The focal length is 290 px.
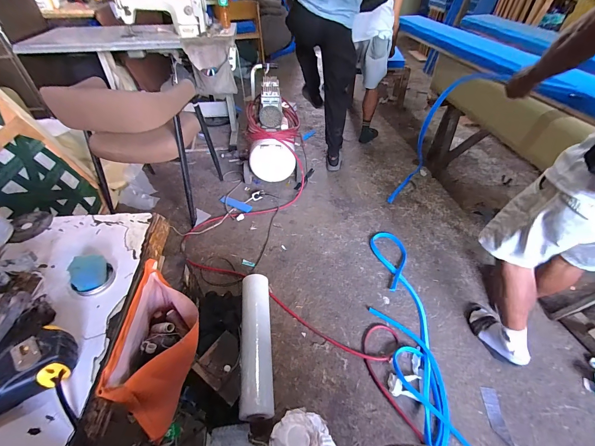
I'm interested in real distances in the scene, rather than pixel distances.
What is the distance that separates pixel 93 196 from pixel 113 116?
46.5 centimetres

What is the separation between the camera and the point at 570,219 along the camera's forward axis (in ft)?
2.151

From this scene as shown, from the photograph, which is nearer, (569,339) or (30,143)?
(569,339)

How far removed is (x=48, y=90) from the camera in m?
1.202

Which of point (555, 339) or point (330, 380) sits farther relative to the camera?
point (555, 339)

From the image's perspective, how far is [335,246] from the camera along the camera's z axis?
1493mm

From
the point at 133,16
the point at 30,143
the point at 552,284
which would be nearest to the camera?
the point at 552,284

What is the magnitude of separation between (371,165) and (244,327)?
145.6 cm

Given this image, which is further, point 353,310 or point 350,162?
point 350,162

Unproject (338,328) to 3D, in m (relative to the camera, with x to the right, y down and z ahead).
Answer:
(0.170, 0.433, 1.172)

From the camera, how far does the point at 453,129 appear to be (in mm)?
1703

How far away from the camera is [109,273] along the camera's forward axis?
429 millimetres

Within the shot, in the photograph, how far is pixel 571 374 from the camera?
40.58 inches

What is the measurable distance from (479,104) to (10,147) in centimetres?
220.5

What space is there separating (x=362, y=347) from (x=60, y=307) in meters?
0.991

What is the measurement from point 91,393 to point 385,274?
3.983ft

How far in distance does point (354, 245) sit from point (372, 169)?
2.496 feet

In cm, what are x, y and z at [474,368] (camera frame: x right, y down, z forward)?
(65.0, 53.3, 105.2)

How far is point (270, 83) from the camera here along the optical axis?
166.7 centimetres

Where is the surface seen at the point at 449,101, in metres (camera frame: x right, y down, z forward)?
(0.847, -0.678, 1.588)

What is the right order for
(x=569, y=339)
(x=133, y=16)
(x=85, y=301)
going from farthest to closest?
(x=133, y=16) > (x=569, y=339) > (x=85, y=301)

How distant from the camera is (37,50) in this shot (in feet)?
6.229

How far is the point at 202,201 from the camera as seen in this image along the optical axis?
69.60 inches
